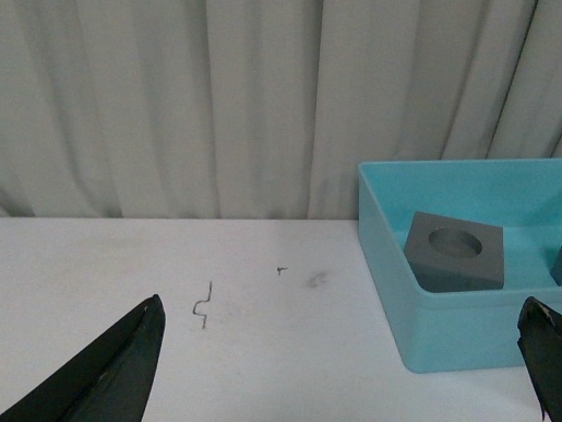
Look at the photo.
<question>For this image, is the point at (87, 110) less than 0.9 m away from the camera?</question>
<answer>yep</answer>
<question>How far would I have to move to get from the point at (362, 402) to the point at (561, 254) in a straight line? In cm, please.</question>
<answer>28.9</answer>
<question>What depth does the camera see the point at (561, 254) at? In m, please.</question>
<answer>0.473</answer>
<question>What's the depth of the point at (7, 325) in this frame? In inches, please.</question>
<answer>17.6</answer>
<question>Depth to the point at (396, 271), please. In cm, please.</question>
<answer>38.5</answer>
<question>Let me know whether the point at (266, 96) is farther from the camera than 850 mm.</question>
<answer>nope</answer>
